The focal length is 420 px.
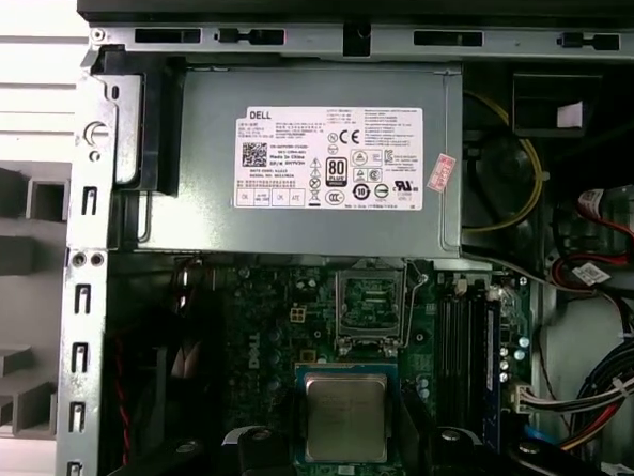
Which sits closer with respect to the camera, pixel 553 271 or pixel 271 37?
pixel 271 37

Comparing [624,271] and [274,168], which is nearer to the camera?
[274,168]

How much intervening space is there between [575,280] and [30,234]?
409mm

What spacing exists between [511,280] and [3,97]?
0.429 m

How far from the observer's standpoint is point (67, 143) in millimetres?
344

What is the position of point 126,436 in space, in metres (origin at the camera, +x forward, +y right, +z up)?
(0.167, -0.075, -0.079)

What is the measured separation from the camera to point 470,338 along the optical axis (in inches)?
11.85

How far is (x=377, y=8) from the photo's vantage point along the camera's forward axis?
0.164 meters

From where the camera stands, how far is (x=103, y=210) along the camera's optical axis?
6.47 inches

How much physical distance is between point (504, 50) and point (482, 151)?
0.550 feet

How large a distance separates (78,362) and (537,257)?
302 mm

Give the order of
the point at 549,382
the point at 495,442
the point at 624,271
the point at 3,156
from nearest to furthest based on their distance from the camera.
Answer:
the point at 624,271
the point at 495,442
the point at 549,382
the point at 3,156

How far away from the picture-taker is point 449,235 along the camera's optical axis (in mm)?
172

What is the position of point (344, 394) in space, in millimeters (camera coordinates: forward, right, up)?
(151, 10, -56)

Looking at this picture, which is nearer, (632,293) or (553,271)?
(632,293)

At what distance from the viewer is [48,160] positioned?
343mm

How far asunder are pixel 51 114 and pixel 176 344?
266mm

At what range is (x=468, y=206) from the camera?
32.2 cm

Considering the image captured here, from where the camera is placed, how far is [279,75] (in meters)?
0.177

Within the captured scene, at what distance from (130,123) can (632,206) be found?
0.277m

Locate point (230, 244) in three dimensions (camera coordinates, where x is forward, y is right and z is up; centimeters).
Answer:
(17.6, -3.6, -0.3)

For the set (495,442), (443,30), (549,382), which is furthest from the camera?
(549,382)

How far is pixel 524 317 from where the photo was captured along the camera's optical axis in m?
0.308
